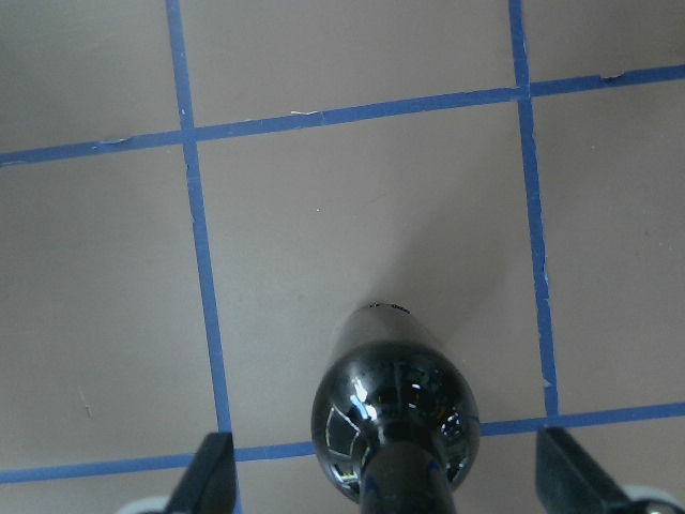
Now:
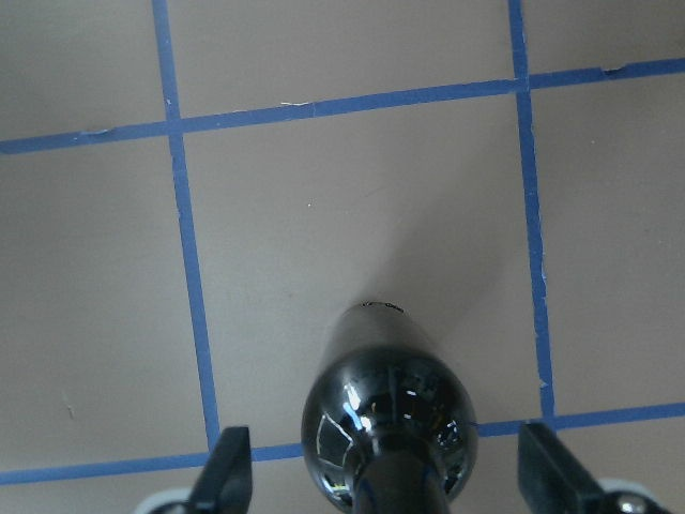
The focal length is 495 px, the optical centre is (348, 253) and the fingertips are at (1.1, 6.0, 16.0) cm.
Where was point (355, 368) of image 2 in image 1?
[362, 363]
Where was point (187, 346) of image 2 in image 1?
[200, 347]
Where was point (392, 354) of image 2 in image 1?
[397, 349]
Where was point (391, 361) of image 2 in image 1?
[396, 355]
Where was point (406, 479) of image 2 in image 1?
[411, 467]
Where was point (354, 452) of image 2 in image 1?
[361, 441]
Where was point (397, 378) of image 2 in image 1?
[402, 372]
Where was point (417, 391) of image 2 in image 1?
[422, 384]
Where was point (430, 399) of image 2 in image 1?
[434, 392]
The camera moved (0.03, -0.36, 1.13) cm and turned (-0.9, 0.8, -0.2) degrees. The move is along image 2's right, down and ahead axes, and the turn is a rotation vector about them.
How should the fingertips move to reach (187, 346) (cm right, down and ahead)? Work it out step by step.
Match in image 1: (200, 347)
Lens distortion: small
Corrected for the turn = (200, 347) rotated by (0.9, -0.8, 0.2) degrees = (193, 339)
Shift in y = 339 - 346 = -7 px, too small to triangulate
Estimated depth ~ 35.6 cm
Right of the camera = (x - centre x) * depth / focal length = (187 - 348) * 35.6 / 495 = -11.6 cm
Down from the camera = (y - centre y) * depth / focal length = (346 - 253) * 35.6 / 495 = 6.7 cm
Offset = (right, down, depth) - fingertips = (-11.6, 6.7, 35.6) - (1.1, 6.0, 16.0) = (-12.7, 0.7, 19.6) cm
Between the fingers? no
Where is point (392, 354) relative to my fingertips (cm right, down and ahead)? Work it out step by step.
Match in image 1: (397, 349)
Lens distortion: small, but the point shifts too little to triangulate reliably
Estimated depth ~ 19.7 cm
Right of the camera = (x - centre x) * depth / focal length = (392 - 348) * 19.7 / 495 = 1.8 cm
Down from the camera = (y - centre y) * depth / focal length = (354 - 253) * 19.7 / 495 = 4.0 cm
Offset = (right, down, depth) - fingertips = (1.8, 4.0, 19.7) - (1.1, 6.0, 16.0) = (0.7, -2.0, 3.7) cm
Between the fingers? no
